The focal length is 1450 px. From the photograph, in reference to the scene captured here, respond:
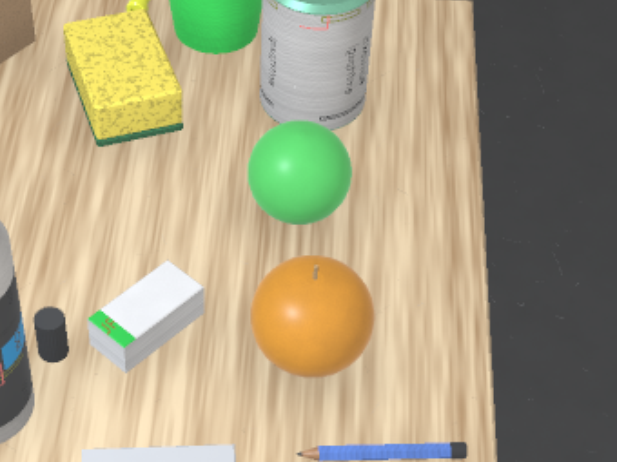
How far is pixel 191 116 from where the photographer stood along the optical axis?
1.008 meters

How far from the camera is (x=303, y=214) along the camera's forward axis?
0.908 metres

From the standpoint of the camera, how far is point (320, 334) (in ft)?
2.660

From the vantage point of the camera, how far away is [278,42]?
0.952 metres

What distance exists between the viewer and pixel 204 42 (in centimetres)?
104.7

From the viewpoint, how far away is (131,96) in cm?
96.4

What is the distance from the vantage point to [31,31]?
1047 millimetres

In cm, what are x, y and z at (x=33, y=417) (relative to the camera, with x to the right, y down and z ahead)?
(-15.8, 10.8, 82.7)

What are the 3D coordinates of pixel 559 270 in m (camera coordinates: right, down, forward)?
(0.322, 0.051, 1.876)

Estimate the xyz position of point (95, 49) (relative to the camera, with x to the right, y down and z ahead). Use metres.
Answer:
(-0.147, -0.125, 0.996)

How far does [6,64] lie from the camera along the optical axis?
1.038m

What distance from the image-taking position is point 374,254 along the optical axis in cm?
92.7
